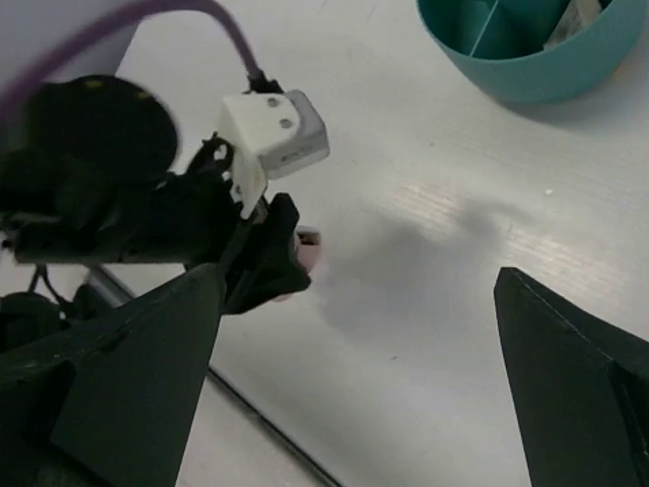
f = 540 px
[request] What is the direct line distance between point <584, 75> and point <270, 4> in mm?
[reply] 380
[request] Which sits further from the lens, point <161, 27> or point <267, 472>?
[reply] point <161, 27>
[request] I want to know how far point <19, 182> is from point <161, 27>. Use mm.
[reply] 528
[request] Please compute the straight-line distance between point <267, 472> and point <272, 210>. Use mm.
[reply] 257
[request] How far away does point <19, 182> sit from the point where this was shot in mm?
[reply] 249
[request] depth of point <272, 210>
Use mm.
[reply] 345
